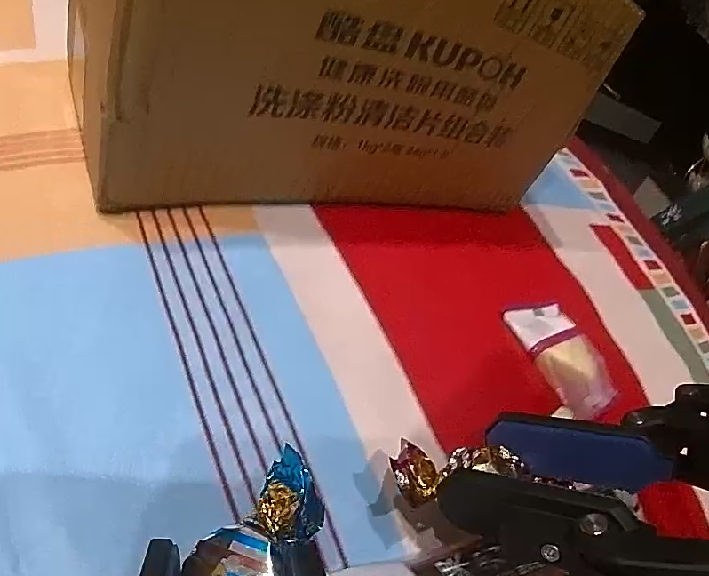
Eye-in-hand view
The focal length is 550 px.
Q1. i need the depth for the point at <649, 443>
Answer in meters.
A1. 0.134 meters

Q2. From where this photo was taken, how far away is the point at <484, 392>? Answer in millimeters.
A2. 213 millimeters

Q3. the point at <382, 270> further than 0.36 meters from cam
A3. nope

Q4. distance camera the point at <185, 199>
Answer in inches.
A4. 8.4 inches

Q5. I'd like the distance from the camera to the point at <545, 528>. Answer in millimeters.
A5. 114 millimeters

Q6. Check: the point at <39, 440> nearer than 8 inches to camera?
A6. yep

